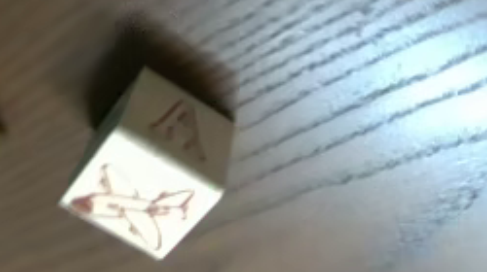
Turning the photo upside down by spinning it 180 degrees, on which side would the red aeroplane drawing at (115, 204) appear, left or right? Answer: Right
Cutting the print down the middle and keeping only the right piece, would you still have most of the red aeroplane drawing? Answer: No
